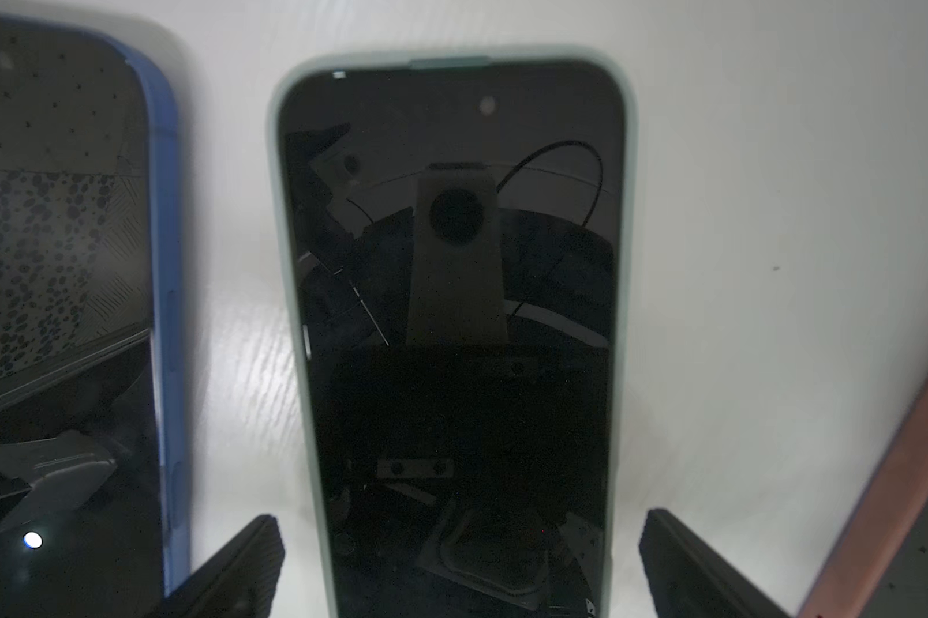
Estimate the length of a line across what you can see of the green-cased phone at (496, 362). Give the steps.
Actual size: about 7.4 cm
Opposite edges: (299, 362), (614, 362)
Size in pixels = 614 - 299 = 315 px
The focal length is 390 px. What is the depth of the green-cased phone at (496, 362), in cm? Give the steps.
Distance from the camera = focal length * actual size / size in pixels = 390 * 7.4 / 315 = 9.2 cm
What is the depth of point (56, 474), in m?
0.095
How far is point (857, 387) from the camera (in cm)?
10.1
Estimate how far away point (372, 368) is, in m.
0.091
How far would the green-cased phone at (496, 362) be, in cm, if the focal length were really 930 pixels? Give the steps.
Distance from the camera = focal length * actual size / size in pixels = 930 * 7.4 / 315 = 21.8 cm
